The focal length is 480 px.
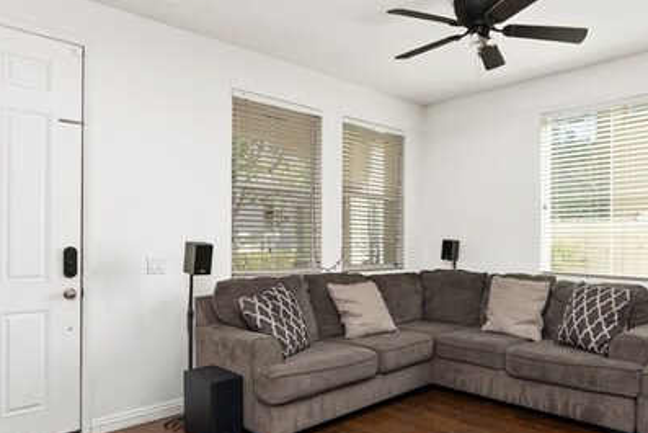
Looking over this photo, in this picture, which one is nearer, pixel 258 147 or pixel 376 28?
pixel 376 28

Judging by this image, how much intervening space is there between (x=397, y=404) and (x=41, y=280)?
2.52 meters

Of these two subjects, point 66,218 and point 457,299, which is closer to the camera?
point 66,218

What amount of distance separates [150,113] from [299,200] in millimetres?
1373

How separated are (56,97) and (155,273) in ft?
4.14

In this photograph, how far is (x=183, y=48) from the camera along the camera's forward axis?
149 inches

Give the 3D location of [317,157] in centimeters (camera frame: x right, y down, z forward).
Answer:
(-3, -54, 453)

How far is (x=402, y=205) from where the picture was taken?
17.3 feet

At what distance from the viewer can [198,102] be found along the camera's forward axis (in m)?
3.85

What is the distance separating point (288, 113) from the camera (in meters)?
4.37

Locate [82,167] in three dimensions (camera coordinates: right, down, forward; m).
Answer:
(-1.50, -0.30, 3.38)

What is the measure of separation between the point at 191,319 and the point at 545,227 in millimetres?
3117

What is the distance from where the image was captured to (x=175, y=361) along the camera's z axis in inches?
145

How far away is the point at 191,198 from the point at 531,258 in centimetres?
301

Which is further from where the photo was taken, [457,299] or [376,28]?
[457,299]

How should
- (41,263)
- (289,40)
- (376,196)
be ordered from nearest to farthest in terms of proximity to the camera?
1. (41,263)
2. (289,40)
3. (376,196)

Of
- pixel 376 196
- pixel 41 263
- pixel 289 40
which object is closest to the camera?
pixel 41 263

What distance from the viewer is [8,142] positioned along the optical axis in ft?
10.3

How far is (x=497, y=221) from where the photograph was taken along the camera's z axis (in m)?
4.64

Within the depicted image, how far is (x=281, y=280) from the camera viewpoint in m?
3.81

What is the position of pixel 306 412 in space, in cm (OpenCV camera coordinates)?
(-9, 122, 303)

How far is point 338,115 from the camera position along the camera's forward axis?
15.4 feet

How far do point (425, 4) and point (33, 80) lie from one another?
2.44 metres
